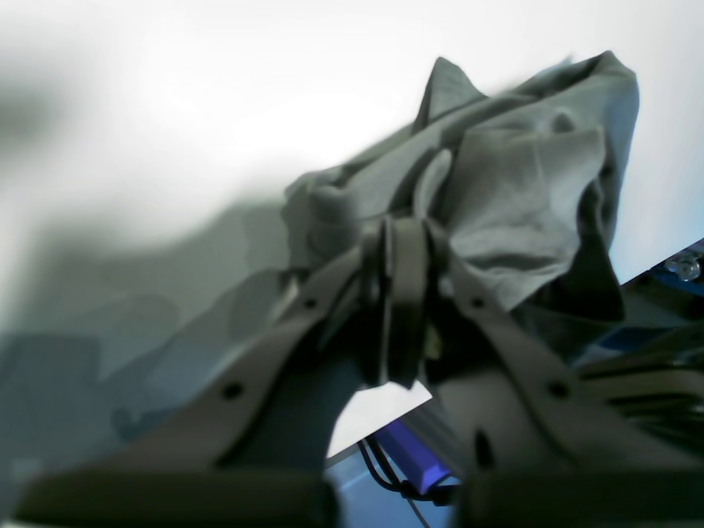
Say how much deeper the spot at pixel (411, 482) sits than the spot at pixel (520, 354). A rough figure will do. 15 inches
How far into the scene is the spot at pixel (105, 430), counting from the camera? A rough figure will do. 7 inches
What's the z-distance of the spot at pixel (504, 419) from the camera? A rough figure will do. 3 inches
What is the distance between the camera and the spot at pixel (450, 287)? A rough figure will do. 4 inches
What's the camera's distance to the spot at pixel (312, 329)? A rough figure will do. 3 inches
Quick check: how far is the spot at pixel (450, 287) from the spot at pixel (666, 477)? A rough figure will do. 2 inches
